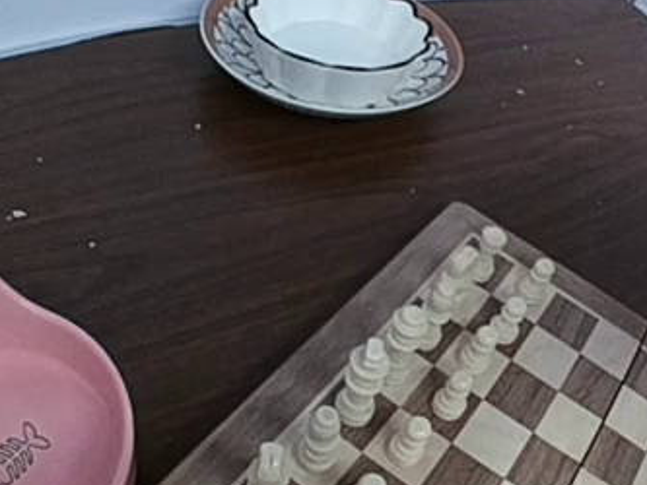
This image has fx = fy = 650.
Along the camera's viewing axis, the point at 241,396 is 31.7cm out.
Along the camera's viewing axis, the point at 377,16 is 51.2cm out.
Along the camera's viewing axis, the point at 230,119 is 45.6cm out.
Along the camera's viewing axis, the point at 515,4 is 66.4cm out.
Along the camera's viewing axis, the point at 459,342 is 32.7cm out.
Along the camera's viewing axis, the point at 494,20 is 62.8cm out.
